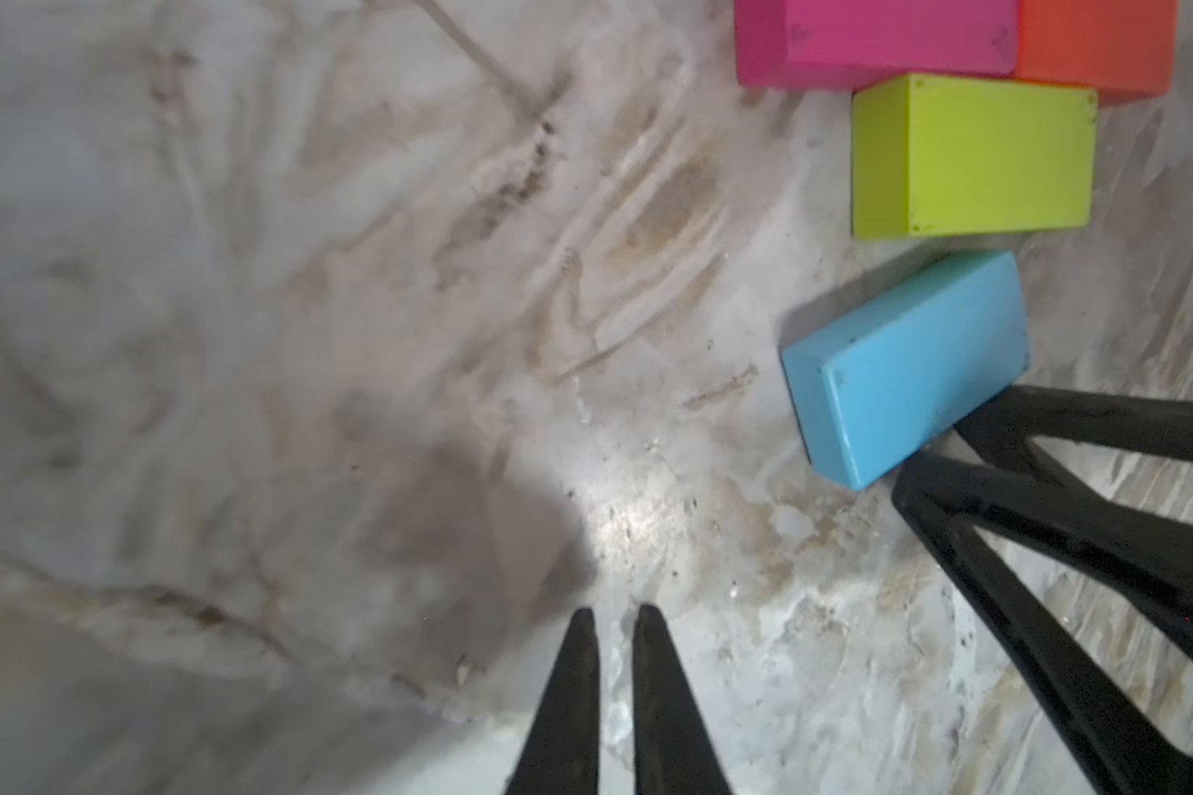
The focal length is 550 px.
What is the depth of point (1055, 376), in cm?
15.7
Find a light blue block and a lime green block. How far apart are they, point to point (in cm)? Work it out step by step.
Light blue block: at (910, 359), depth ~ 11.6 cm
Lime green block: at (970, 151), depth ~ 11.5 cm
Difference across the image ~ 4.2 cm
Depth difference = 11.6 - 11.5 = 0.1 cm
Straight-line distance = sqrt(difference across the image**2 + depth difference**2) = sqrt(4.2**2 + 0.1**2) = 4.2 cm
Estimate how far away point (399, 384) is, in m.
0.091
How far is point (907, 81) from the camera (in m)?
0.107
